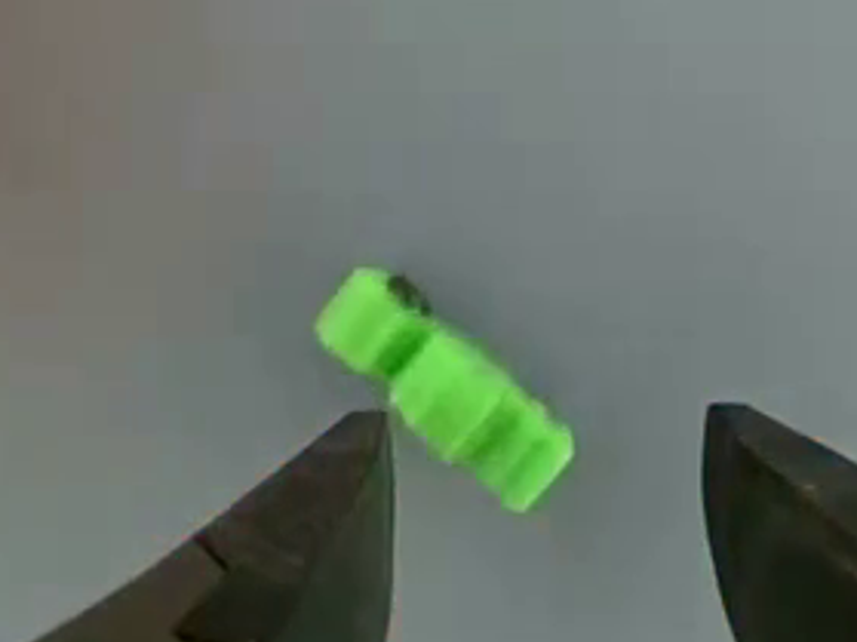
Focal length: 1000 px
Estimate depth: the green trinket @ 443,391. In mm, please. It's about 118 millimetres away.
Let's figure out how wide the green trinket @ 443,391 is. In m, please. 0.013 metres, roughly.
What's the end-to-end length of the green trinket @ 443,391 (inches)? That's around 1.4 inches.
